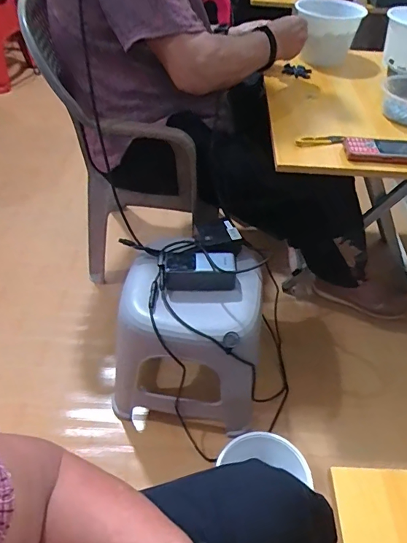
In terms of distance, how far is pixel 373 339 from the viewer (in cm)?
106.9

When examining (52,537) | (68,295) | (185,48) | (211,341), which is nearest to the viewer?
(52,537)

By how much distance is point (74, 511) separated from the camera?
0.961ft

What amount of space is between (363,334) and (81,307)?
0.72 meters

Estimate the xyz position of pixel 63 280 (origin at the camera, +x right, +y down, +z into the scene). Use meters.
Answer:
(-0.375, 0.024, 1.156)

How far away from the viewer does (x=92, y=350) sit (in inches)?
38.60

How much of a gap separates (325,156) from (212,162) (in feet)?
0.81

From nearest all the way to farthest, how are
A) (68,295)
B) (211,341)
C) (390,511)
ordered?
(390,511) < (211,341) < (68,295)

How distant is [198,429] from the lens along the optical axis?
88.6cm

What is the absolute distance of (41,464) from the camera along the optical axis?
12.20 inches

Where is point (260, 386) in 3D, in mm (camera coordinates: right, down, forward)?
(118, 238, 890)

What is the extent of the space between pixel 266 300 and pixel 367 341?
0.27 metres

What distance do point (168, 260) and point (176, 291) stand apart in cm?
5.7

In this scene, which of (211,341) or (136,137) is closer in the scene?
(211,341)

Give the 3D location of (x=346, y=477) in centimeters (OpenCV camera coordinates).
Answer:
(12.6, 18.2, 37.9)

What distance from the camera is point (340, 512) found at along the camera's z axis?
36.6 cm

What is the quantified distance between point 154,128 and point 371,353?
724 mm

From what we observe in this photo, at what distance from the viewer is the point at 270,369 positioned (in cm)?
91.6

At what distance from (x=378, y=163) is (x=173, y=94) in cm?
38.4

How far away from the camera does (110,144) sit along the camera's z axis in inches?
32.24

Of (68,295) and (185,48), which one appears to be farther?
(68,295)

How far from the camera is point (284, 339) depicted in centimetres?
105.0

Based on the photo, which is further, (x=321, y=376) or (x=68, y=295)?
(x=68, y=295)
